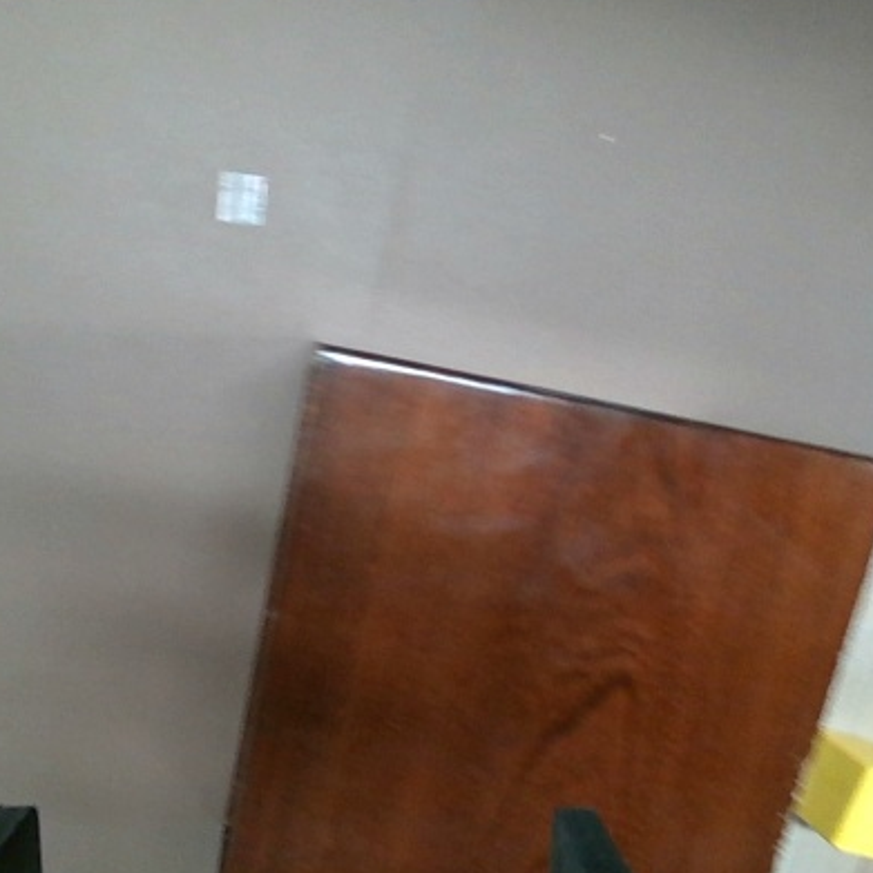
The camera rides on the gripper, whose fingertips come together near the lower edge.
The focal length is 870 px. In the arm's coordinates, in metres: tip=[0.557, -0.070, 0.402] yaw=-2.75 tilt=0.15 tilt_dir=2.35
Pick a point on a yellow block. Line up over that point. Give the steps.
Yellow block: at (871, 800)
Spot straight below the gripper: (300, 556)
Error right in the image ~ 0.293 m
Error up in the image ~ -0.156 m
Image right, in the arm's axes = (cos(yaw), sin(yaw)) = (cos(-2.75), sin(-2.75)) = (-0.924, -0.382)
Image up, in the arm's axes = (-sin(yaw), cos(yaw)) = (0.382, -0.924)
Move = error right * image right + error up * image up = 0.293 * (-0.924, -0.382) + (-0.156) * (0.382, -0.924) = (-0.330, 0.032) m
New position = tip + move = (0.557, -0.070) + (-0.330, 0.032) = (0.227, -0.038) m
Distance to move = sqrt((-0.330)**2 + 0.032**2) = 0.332 m
Lined up already (within 0.02 m)? 0.332 >= 0.02, so no
